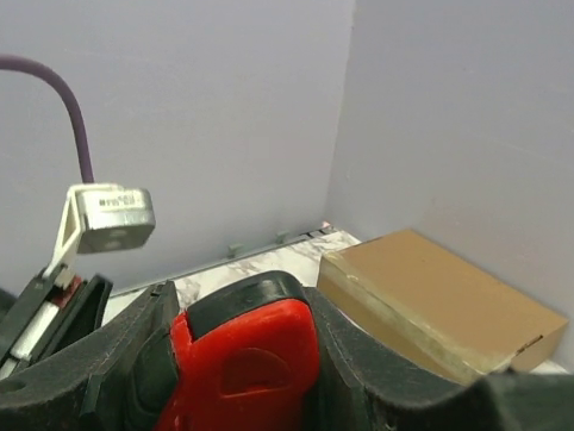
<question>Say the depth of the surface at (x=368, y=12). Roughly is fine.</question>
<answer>29 inches</answer>
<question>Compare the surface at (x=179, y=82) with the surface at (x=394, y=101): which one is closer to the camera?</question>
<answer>The surface at (x=179, y=82)</answer>
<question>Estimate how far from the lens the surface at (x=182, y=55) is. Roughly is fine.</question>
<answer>24 inches</answer>
